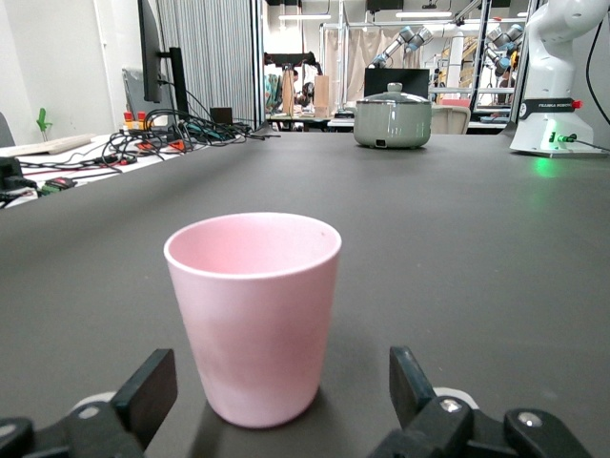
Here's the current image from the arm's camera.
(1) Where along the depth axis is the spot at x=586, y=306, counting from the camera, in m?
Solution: 0.260 m.
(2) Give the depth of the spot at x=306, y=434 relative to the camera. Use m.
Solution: 0.162 m.
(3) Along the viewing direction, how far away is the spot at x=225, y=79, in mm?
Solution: 2818 mm.
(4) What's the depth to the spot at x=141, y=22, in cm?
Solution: 107.1 cm.
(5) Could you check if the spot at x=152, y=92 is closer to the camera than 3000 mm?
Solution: Yes.
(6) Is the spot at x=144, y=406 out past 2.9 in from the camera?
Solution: Yes.
